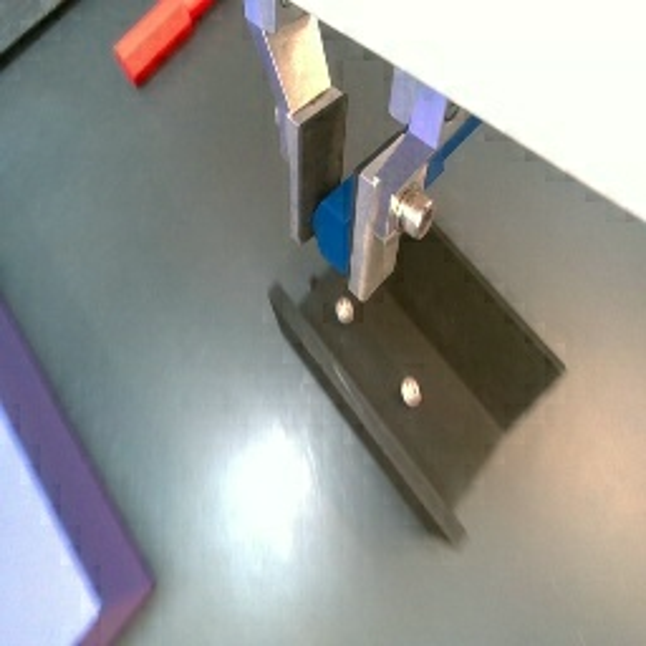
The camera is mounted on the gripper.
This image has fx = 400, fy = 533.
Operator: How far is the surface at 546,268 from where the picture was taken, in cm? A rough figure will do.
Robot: Roughly 24 centimeters.
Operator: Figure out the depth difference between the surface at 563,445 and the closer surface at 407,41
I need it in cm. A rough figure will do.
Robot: Roughly 14 centimeters.
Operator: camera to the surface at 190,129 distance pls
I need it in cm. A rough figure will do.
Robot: Roughly 28 centimeters.
